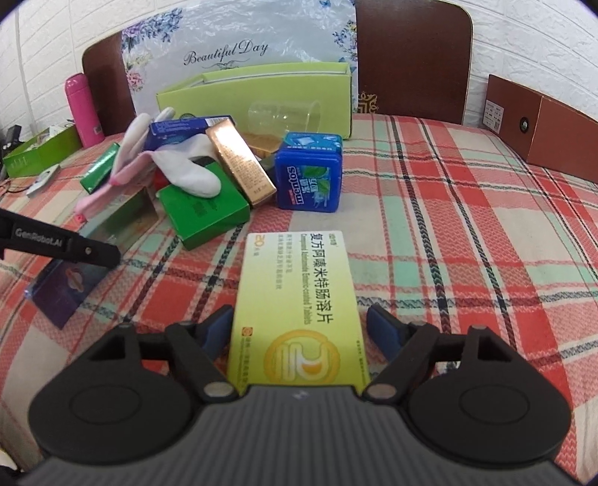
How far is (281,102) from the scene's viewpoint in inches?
12.04

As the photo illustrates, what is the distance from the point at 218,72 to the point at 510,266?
535mm

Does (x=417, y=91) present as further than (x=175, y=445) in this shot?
Yes

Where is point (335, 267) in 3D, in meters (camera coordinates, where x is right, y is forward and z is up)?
(0.019, 0.149, -0.013)

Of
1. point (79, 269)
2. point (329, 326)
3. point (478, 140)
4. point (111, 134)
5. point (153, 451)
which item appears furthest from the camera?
point (111, 134)

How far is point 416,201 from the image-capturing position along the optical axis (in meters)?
0.250

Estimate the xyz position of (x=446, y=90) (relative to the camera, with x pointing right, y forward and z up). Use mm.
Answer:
(265, 397, 277)

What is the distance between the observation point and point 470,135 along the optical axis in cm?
36.5

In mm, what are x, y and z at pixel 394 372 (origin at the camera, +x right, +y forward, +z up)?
(25, 64, -34)

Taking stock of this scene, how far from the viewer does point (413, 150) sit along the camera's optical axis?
1.082ft

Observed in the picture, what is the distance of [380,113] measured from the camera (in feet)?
1.504

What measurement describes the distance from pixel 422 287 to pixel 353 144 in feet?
0.764

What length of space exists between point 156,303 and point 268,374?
11.0 cm

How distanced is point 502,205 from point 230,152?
280mm

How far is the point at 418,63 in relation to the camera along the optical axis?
0.379 m

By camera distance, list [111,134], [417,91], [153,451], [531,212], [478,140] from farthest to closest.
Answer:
1. [111,134]
2. [417,91]
3. [478,140]
4. [531,212]
5. [153,451]

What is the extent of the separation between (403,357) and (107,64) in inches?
29.38

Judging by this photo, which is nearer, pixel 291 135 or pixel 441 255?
pixel 441 255

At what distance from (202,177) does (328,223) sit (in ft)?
0.359

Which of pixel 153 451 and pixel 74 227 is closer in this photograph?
pixel 153 451

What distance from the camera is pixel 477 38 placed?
32.7cm

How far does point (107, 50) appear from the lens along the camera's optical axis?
402 millimetres

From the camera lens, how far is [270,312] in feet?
0.423
